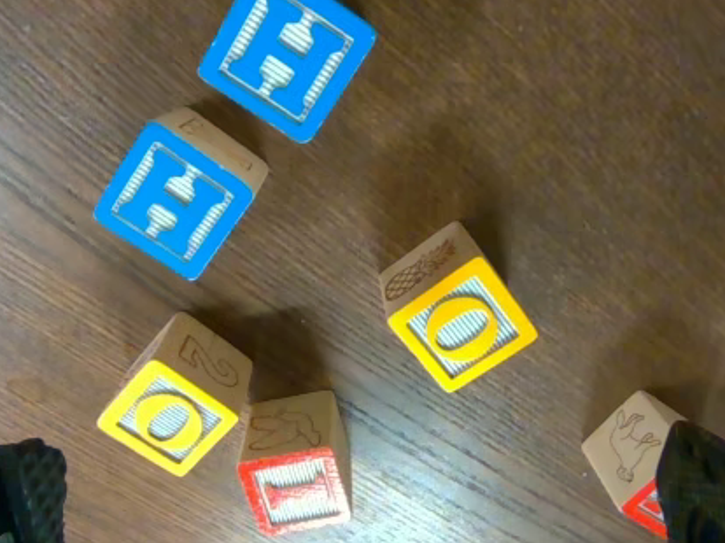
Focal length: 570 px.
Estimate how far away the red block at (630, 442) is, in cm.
19.2
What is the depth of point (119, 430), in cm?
16.3
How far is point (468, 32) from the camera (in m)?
0.15
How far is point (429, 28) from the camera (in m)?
0.15
